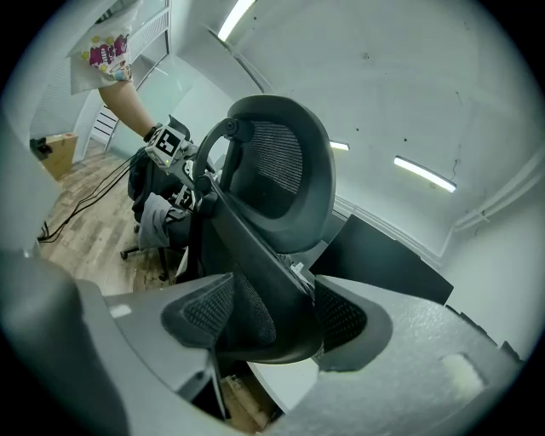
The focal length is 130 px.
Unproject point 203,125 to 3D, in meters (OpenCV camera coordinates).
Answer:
(-1.480, -1.858, 2.204)

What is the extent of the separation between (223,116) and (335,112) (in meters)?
2.38

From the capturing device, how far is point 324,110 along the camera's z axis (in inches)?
86.12

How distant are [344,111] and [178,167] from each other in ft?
9.67

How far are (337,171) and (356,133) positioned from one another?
1126 millimetres

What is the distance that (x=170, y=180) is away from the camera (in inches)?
38.64

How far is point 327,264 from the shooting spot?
468 mm

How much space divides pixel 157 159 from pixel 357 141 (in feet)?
10.89

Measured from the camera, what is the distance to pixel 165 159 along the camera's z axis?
0.24 metres

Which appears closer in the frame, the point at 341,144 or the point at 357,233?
the point at 357,233

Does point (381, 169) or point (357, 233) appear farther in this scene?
point (381, 169)

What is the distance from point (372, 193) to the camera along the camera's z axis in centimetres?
254.8

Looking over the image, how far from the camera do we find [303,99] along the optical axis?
7.296ft

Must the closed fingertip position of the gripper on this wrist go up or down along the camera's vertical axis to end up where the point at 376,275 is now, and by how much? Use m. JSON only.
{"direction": "down", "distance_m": 0.175}

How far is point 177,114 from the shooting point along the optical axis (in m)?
1.80

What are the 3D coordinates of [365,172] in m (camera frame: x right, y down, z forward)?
(2.243, -0.999, 2.651)

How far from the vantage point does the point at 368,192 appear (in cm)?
260.5

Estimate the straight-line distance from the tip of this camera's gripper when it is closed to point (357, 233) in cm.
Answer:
48.3

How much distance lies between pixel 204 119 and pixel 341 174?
11.384 feet

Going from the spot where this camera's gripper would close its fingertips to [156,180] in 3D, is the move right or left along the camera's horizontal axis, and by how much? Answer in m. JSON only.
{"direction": "left", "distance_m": 0.880}

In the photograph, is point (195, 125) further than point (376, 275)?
Yes

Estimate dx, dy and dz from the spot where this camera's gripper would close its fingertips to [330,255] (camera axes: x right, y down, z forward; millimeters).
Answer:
(236, 116, 366)

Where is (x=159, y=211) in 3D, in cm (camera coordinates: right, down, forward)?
(-64.7, -1.1, 59.3)

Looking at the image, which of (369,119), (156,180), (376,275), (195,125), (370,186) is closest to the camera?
(376,275)

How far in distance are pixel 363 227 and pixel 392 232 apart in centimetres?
293.5

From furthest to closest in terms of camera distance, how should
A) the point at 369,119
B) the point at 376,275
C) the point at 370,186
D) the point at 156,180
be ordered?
the point at 370,186 → the point at 369,119 → the point at 156,180 → the point at 376,275

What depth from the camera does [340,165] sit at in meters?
3.07
